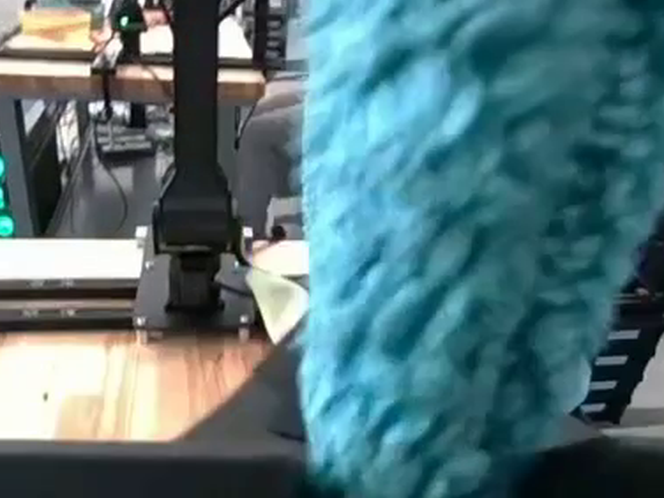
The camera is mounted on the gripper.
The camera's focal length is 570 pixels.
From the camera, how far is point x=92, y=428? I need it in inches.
19.7 inches.
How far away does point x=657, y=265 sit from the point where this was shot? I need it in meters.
0.751 meters.
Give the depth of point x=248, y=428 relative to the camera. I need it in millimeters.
61 millimeters.
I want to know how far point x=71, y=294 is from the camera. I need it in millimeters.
634 millimeters.
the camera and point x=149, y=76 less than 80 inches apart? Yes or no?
Yes.
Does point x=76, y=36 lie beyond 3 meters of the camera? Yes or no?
No.
